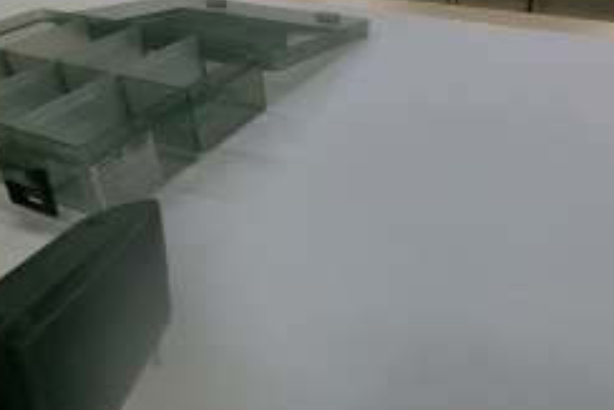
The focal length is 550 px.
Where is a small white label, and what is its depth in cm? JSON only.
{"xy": [127, 174], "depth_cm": 24.4}
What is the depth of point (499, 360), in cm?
18.2
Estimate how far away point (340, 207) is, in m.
0.253
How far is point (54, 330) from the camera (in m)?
0.061
